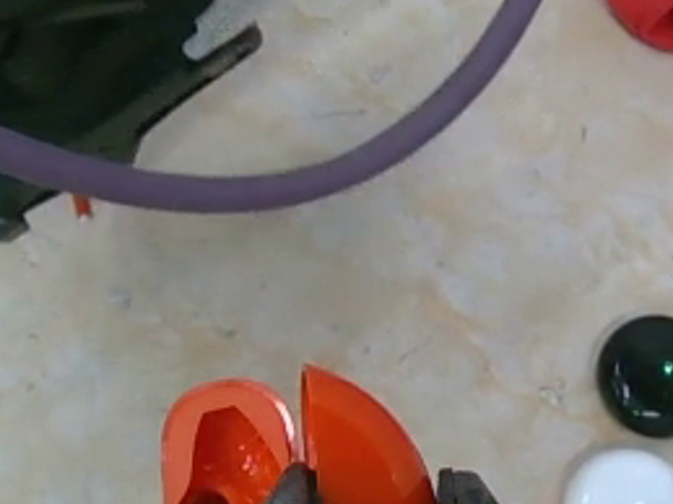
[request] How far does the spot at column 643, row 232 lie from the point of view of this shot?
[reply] I'd say 42.2 centimetres.
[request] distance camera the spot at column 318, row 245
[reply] Maybe 41.1 centimetres.
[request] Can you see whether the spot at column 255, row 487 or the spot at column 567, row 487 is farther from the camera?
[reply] The spot at column 567, row 487, it's more distant.
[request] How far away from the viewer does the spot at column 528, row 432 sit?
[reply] 38.5 centimetres, roughly.
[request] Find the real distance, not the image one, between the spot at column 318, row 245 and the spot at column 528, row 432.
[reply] 11.1 centimetres or so.
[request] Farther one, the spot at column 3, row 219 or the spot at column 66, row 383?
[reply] That's the spot at column 66, row 383.
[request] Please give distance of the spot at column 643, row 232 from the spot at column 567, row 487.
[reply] roughly 11.5 centimetres
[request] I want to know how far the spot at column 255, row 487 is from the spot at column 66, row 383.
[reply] approx 24.7 centimetres
